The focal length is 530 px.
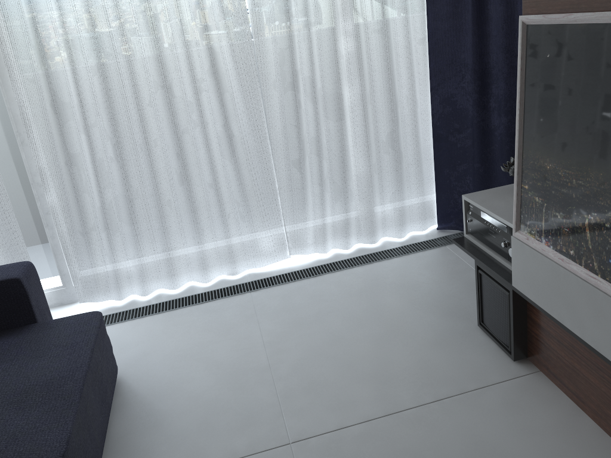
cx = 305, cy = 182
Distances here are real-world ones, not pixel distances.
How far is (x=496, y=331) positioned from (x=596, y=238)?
2.43 ft

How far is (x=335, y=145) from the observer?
110 inches

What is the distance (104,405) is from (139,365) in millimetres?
359

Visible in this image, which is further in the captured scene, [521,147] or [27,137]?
[27,137]

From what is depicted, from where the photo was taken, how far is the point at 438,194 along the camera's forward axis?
3029 millimetres

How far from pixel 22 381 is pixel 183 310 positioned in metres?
0.95

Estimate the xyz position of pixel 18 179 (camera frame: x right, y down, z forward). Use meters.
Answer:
(-1.44, -0.01, 2.64)

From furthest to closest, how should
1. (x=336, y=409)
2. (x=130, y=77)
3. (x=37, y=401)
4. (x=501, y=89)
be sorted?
(x=501, y=89)
(x=130, y=77)
(x=336, y=409)
(x=37, y=401)

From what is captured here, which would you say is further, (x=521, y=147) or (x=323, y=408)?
(x=323, y=408)

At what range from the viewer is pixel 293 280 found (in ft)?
8.94

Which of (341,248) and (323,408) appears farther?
(341,248)

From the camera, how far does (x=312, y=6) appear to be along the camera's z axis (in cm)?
261

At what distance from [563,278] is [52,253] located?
7.97 ft

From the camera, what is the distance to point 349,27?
265cm

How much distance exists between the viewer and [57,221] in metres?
2.58

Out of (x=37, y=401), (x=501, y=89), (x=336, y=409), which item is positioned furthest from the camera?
(x=501, y=89)

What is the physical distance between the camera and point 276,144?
2727mm

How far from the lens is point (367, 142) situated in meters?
2.81

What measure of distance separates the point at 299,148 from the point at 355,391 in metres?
1.26

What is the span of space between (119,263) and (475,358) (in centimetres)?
177

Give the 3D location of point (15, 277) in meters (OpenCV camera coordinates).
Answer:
(-1.12, 0.37, 2.03)

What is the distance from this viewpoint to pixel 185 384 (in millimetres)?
2050

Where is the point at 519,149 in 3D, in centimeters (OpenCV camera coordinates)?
(67, -10, 165)
